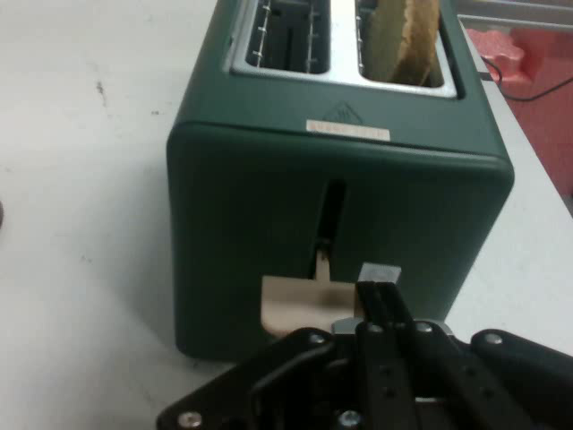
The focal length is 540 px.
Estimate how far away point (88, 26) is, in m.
0.55
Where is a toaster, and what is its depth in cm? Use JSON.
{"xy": [299, 156], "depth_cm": 18.9}
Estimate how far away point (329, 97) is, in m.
0.21
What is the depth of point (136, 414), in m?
0.27
